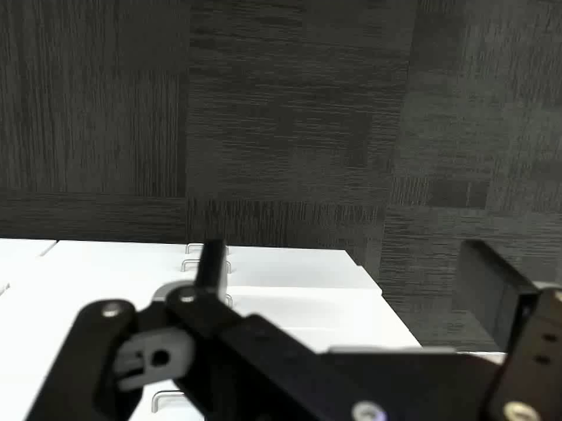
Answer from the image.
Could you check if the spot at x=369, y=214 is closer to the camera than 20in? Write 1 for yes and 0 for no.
0
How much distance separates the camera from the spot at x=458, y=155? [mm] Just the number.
1340
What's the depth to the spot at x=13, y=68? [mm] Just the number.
1122
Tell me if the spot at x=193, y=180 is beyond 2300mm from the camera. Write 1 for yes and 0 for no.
0
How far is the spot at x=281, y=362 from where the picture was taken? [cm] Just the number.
8.4
